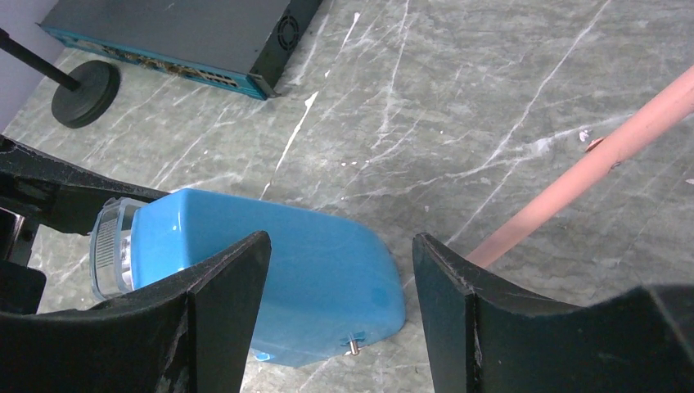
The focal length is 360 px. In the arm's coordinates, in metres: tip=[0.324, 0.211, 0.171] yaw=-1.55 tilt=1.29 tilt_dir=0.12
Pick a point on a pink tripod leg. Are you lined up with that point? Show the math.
Pink tripod leg: at (669, 108)
Spot straight below the gripper: (377, 267)
Error right in the picture ≈ 0.133 m
Error up in the picture ≈ 0.045 m
Picture right, in the arm's axes = (cos(yaw), sin(yaw)) = (cos(-1.55), sin(-1.55)) = (0.021, -1.000)
Picture up, in the arm's axes = (-sin(yaw), cos(yaw)) = (1.000, 0.021)
Move = error right × picture right + error up × picture up = 0.133 × (0.021, -1.000) + 0.045 × (1.000, 0.021) = (0.048, -0.132) m
Target = tip + move = (0.324, 0.211) + (0.048, -0.132) = (0.372, 0.079) m
Distance to move = √(0.048² + (-0.132)²) = 0.140 m
Lined up (within 0.02 m)? 0.140 ≥ 0.02, so no
